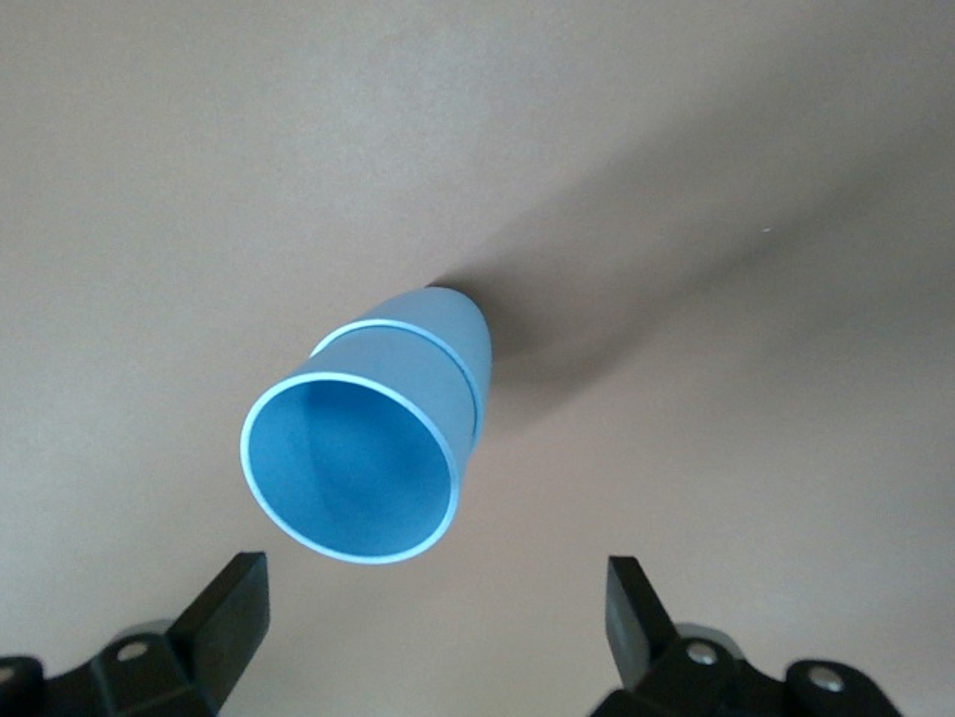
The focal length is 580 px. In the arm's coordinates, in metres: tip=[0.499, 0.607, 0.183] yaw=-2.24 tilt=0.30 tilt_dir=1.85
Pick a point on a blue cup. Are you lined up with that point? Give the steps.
Blue cup: at (360, 441)
Spot straight below the gripper: (515, 352)
Error right in the image ≈ -0.057 m
Error up in the image ≈ -0.010 m
Image right, in the arm's axes = (cos(yaw), sin(yaw)) = (cos(-2.24), sin(-2.24)) = (-0.620, -0.784)
Image up, in the arm's axes = (-sin(yaw), cos(yaw)) = (0.784, -0.620)
Move = error right × image right + error up × image up = -0.057 × (-0.620, -0.784) + (-0.010) × (0.784, -0.620) = (0.028, 0.051) m
Goal = tip + move = (0.499, 0.607) + (0.028, 0.051) = (0.527, 0.658) m
Distance to move = √(0.028² + 0.051²) = 0.058 m
Lined up (within 0.02 m)? 0.058 ≥ 0.02, so no
